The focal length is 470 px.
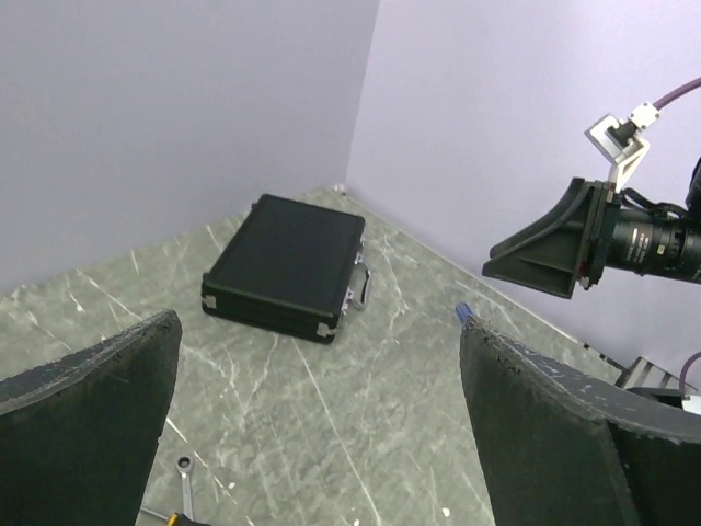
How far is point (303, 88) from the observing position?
899 mm

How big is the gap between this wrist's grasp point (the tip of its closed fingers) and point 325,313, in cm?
53.0

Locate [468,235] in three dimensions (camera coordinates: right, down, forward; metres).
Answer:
(0.237, -0.056, 0.962)

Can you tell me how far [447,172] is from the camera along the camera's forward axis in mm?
948

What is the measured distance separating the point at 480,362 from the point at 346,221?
2.505ft

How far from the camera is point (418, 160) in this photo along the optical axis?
3.229 feet

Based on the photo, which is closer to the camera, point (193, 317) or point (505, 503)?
point (505, 503)

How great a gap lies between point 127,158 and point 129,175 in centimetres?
3.0

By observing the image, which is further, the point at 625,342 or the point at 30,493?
the point at 625,342

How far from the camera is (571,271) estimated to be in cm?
41.3

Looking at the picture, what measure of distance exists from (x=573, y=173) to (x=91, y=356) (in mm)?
821

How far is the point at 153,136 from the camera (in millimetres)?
724

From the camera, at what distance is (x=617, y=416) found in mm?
72

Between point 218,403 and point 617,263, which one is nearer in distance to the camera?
point 617,263

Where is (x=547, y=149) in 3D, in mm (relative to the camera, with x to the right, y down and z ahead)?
(329, -190, 800)

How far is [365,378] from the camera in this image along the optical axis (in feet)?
2.210

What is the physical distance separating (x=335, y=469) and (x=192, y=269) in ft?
1.370

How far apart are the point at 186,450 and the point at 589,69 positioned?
76.8 cm

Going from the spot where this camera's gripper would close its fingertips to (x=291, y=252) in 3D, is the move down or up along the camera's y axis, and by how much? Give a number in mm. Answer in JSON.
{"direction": "up", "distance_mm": 35}

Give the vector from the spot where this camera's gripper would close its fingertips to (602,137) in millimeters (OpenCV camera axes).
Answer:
(235, -130, 276)

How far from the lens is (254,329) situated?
2.327 feet

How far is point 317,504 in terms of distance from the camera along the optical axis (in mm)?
517

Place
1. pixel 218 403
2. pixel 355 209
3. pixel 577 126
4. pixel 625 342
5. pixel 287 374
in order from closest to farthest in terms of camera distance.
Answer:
pixel 218 403 → pixel 287 374 → pixel 577 126 → pixel 625 342 → pixel 355 209

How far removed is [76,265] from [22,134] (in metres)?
0.229

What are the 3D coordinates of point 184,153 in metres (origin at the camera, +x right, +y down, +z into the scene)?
(-0.278, -0.182, 0.783)

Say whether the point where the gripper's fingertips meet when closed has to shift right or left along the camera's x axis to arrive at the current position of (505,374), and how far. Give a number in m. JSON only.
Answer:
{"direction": "right", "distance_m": 0.045}

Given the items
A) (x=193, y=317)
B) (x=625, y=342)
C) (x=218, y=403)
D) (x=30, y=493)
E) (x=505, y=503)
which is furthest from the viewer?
(x=625, y=342)
